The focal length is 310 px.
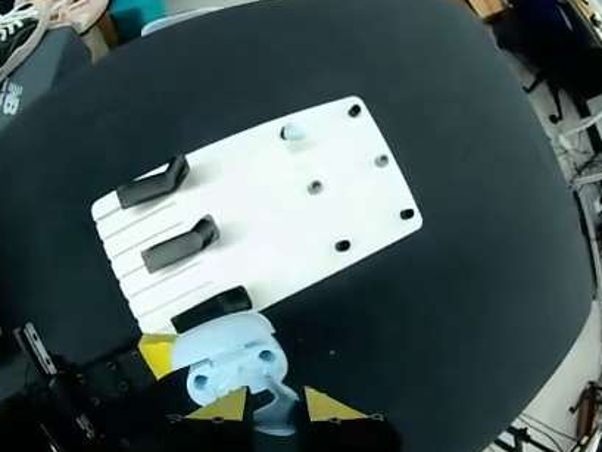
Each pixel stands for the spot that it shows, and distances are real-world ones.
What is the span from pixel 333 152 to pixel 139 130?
0.197 metres

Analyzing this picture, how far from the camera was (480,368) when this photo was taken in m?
0.327

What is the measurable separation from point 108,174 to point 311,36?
0.280m

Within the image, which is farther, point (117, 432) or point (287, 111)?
point (287, 111)

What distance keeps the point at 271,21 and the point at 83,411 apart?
42.3 cm

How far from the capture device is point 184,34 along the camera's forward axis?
300 millimetres

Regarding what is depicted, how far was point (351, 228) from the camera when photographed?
0.297 m

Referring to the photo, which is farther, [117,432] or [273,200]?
[273,200]

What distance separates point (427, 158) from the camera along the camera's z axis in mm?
339

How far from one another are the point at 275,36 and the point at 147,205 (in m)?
0.245

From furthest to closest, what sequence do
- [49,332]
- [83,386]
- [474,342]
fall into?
[474,342] → [49,332] → [83,386]

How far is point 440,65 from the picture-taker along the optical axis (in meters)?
0.374

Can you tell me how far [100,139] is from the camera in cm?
26.4

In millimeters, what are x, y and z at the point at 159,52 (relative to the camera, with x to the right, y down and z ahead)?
(-154, -207, 291)

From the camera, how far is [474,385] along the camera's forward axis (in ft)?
1.056

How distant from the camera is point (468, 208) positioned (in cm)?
34.5

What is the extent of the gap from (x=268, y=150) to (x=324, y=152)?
2.16 inches

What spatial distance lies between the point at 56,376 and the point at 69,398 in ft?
0.048

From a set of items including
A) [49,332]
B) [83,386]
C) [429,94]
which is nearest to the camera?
[83,386]

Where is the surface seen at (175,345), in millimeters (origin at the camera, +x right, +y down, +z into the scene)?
(-55, 51, 121)

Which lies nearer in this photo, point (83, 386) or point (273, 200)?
point (83, 386)

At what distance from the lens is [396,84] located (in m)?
0.347

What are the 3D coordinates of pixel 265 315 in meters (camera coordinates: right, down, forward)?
(-0.032, 0.082, 0.275)
